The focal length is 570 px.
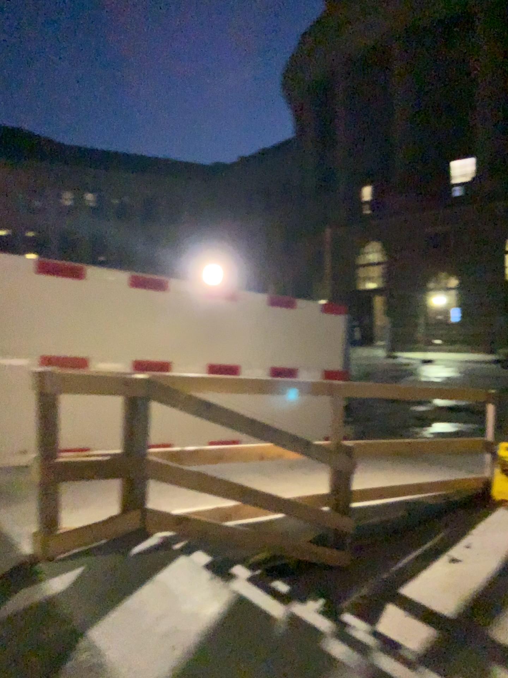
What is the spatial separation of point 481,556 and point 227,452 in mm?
2388

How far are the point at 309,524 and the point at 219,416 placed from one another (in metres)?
1.41

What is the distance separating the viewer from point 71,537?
3471 millimetres

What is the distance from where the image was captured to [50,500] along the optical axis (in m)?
3.30

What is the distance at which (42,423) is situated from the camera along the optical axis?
3.24 metres

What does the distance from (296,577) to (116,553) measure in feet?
5.35

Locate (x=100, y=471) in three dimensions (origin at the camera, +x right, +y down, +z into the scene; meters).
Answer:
(-0.94, 0.86, 3.50)

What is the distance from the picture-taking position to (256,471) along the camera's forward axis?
4.48 metres

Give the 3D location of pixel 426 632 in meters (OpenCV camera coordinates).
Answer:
(1.14, 1.98, 3.74)

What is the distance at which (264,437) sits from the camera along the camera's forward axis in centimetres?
426

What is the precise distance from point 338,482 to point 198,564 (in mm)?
1951

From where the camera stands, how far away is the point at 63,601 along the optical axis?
2746 millimetres

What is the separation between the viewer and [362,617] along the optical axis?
3.90 m

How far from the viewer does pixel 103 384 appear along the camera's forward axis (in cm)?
350

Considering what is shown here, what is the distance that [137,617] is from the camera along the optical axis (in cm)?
255

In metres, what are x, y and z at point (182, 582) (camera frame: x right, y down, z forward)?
(-0.35, 1.26, 2.86)
